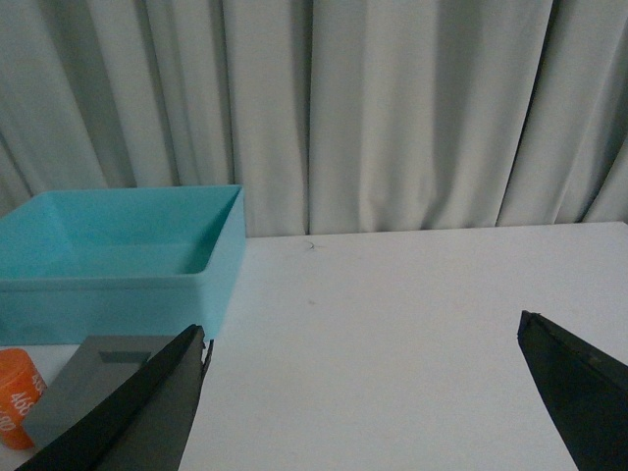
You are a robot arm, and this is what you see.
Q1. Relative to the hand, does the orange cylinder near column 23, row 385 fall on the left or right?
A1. left

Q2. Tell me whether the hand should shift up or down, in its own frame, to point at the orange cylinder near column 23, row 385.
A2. down

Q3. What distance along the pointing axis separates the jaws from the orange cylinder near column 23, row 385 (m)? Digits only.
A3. 0.147

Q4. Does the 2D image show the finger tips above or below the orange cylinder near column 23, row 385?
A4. above

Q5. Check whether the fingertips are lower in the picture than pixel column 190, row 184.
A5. yes

